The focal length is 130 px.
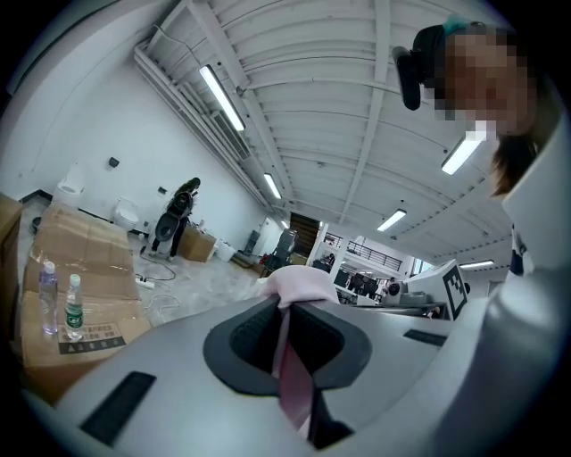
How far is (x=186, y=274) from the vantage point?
6.119 feet

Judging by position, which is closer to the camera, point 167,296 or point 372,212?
point 167,296

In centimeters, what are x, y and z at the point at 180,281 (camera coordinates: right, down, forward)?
(-143.8, 75.8, 157.8)

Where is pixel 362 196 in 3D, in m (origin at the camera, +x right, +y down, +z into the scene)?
(1.775, -0.697, 2.653)

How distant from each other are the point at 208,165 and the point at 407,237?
5.418 m

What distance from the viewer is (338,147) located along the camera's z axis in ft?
6.175

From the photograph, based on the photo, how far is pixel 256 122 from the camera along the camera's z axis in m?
1.835

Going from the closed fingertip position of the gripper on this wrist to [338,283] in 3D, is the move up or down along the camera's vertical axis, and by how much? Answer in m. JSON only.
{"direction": "down", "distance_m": 1.583}

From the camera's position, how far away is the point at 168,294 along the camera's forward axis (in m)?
1.171

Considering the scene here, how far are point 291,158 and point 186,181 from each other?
2.410 m

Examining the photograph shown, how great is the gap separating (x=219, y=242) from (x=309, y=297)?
13.828ft

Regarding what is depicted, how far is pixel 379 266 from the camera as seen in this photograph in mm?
4042

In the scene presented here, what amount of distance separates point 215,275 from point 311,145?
3090 millimetres

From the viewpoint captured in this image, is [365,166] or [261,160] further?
[261,160]

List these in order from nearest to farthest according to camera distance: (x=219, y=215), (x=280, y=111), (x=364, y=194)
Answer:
1. (x=280, y=111)
2. (x=364, y=194)
3. (x=219, y=215)

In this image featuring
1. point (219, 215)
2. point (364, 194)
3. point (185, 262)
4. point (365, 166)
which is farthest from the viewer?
point (219, 215)

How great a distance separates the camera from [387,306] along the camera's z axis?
13.2 cm

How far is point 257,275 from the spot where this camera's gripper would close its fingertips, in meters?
4.242

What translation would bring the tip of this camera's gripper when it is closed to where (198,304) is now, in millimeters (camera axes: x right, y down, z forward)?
(-1008, 866, 1228)

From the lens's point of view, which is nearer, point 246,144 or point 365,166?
point 365,166

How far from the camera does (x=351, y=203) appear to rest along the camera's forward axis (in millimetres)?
3052

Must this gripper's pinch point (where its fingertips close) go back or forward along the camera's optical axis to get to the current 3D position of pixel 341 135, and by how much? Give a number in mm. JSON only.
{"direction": "forward", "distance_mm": 1539}

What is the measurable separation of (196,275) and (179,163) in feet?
7.642

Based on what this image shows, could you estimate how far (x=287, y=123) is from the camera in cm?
187.6

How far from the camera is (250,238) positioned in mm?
5393

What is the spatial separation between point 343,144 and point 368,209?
182.4 centimetres

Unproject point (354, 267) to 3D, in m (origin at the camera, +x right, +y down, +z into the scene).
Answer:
(2.600, 1.390, 4.360)
